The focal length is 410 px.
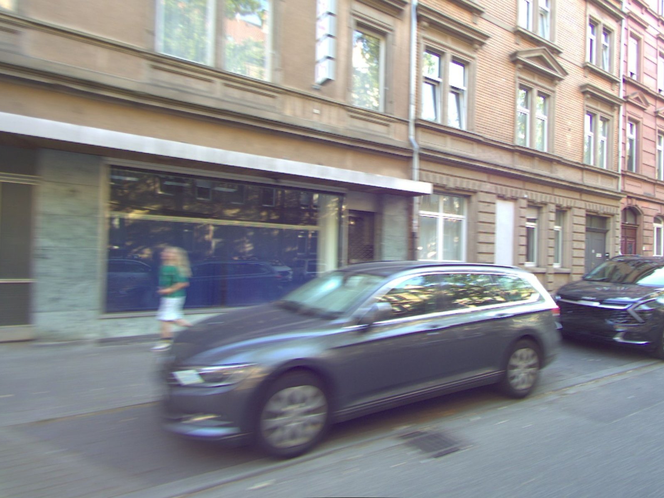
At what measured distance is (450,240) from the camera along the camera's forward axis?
12248 millimetres

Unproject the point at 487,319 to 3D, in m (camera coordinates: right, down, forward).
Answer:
(1.64, 0.71, 4.21)

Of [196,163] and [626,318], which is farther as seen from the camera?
[196,163]

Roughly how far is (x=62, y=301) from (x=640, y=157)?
2142 centimetres

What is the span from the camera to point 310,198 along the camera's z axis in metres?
13.6

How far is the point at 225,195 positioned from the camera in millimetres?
12823

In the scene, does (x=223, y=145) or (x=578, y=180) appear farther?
(x=578, y=180)

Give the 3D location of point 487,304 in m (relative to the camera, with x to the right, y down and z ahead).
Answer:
(1.72, 0.59, 4.41)

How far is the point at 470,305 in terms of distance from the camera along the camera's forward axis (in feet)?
13.8

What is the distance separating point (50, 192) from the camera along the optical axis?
22.4 ft

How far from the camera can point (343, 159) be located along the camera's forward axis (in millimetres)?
9578

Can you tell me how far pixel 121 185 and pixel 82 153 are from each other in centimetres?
518

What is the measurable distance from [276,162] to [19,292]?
470 cm

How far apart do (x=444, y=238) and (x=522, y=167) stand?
3689 mm

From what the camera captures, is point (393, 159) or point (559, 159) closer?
point (393, 159)

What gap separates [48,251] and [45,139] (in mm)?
1685

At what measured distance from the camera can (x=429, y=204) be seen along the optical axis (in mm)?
11768

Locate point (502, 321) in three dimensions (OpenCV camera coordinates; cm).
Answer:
(185, 75, 433)

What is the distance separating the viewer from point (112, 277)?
7.76 m

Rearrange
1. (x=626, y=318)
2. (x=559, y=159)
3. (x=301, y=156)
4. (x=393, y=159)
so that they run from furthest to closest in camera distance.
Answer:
(x=559, y=159), (x=393, y=159), (x=301, y=156), (x=626, y=318)

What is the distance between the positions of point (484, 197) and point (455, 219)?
1.02m

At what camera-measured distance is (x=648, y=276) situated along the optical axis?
337 inches

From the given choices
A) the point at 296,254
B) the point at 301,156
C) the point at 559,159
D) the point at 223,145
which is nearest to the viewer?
the point at 223,145
